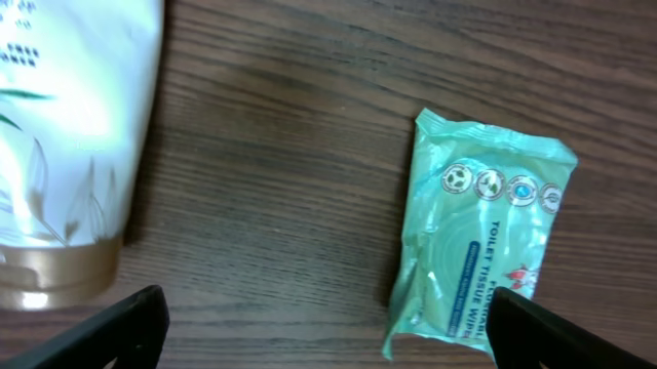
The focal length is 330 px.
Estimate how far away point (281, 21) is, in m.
0.152
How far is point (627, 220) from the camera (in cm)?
18.9
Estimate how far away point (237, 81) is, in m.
0.157
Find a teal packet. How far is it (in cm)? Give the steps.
Position in the image: (491, 170)
Endpoints: (467, 345), (498, 127)
Size in the image = sqrt((498 - 467)^2 + (345 - 127)^2) = 220 px
Real size ≈ 11.0 cm
Distance = focal length * real size / size in the image = 330 * 11.0 / 220 = 16.5 cm
